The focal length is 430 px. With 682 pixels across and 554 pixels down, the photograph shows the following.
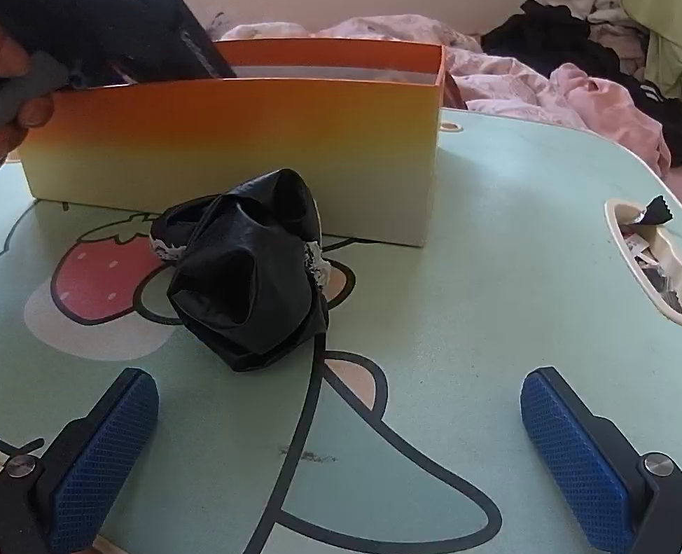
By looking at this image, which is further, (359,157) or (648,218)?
(648,218)

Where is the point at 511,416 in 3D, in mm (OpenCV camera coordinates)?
(53, 44, 122)

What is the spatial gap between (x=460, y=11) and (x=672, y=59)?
672 mm

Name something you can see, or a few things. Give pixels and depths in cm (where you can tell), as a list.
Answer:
- mint cartoon-print table [516, 333]: 15.0 cm
- box [229, 151]: 17.4 cm
- black lace-trimmed cloth [250, 277]

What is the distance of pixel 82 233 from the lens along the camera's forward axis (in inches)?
7.56

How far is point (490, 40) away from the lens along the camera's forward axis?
990 mm

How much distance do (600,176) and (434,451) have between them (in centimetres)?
23.7

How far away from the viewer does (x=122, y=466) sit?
88 millimetres

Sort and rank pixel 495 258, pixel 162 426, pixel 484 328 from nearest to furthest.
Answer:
pixel 162 426 < pixel 484 328 < pixel 495 258

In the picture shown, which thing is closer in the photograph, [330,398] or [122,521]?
[122,521]

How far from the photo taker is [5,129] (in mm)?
121

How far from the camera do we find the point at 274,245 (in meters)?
0.118

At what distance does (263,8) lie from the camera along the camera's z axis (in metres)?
1.202

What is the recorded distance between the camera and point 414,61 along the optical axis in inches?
10.34

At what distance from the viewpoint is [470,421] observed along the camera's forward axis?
12.2 cm

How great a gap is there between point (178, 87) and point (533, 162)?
226 millimetres

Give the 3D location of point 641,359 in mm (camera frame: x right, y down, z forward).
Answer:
(118, 34, 139)

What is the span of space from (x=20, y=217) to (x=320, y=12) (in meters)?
1.283
